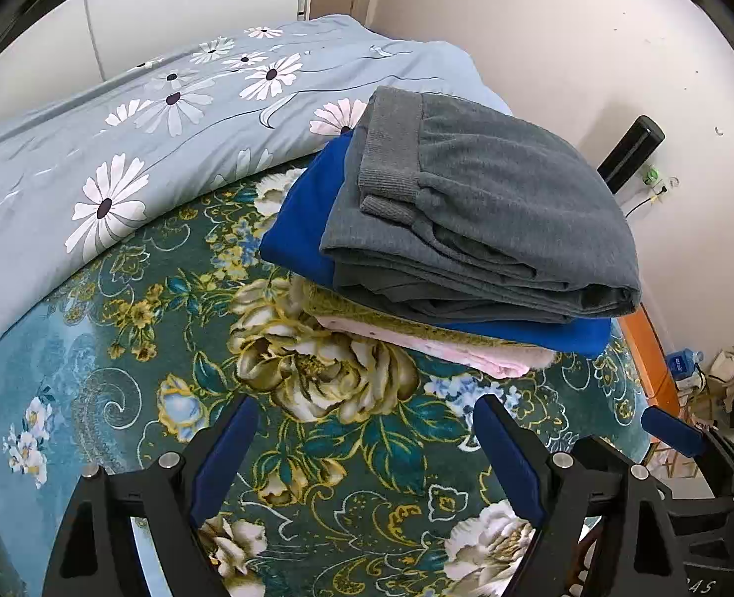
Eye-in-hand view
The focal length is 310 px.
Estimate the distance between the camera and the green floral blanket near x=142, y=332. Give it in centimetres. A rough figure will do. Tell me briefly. Roughly 32 centimeters.
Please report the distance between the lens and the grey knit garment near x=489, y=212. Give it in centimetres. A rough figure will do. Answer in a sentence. The camera is 16 centimeters from the grey knit garment near x=489, y=212.
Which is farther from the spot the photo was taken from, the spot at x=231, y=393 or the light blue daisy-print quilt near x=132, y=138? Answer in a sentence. I'd go with the light blue daisy-print quilt near x=132, y=138.
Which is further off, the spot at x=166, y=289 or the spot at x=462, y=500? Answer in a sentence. The more distant is the spot at x=166, y=289.
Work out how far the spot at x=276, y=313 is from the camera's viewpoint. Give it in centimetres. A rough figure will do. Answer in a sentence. The camera is 35 centimeters from the spot at x=276, y=313.
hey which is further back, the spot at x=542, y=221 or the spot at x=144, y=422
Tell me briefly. The spot at x=144, y=422, I'd say.
